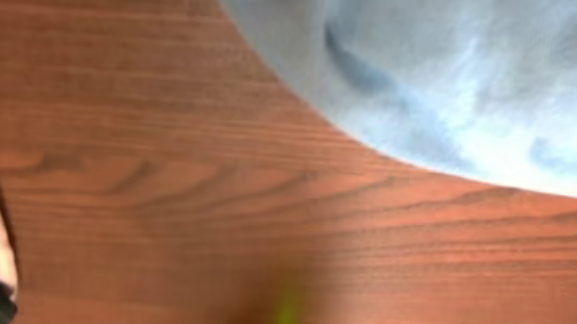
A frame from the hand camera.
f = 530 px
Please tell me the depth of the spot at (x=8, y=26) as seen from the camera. 6.6 inches
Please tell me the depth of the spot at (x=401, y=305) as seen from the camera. 10.8 inches
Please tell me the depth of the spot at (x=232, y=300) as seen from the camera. 11.2 inches
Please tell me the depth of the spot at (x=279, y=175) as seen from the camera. 8.1 inches
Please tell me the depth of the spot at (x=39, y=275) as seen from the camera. 11.1 inches
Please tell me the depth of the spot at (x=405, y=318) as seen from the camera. 11.3 inches
